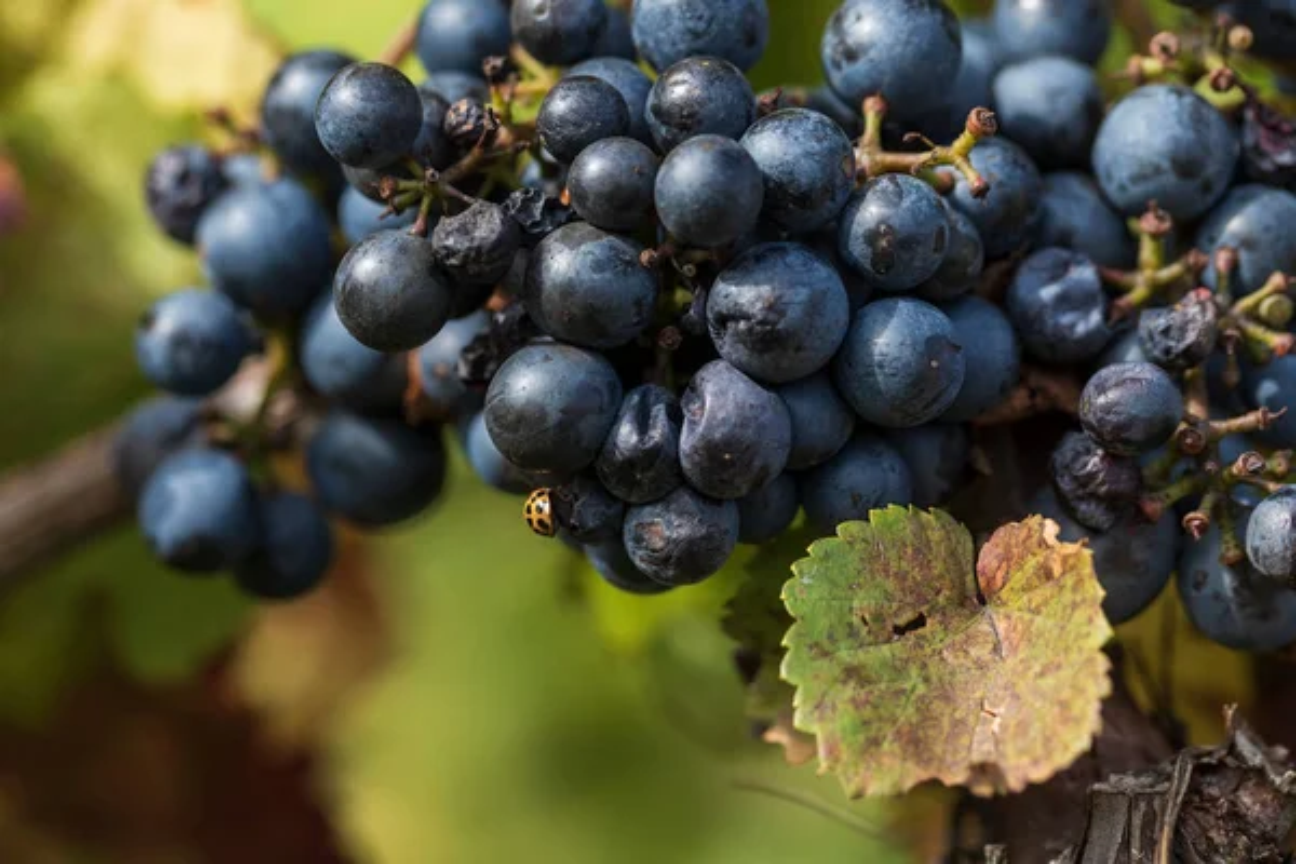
open gripper how much for the grape leaf at pixel (947,655)? A rough figure will do.
Maybe 0.03m.
What's the straight distance from the grape leaf at pixel (947,655) over to the blue grape at pixel (1165,152)? A rough figure will do.
0.06m
Before the grasp: does the blue grape at pixel (1165,152) fit within a 0.028m grip aperture? Answer yes or no.
yes
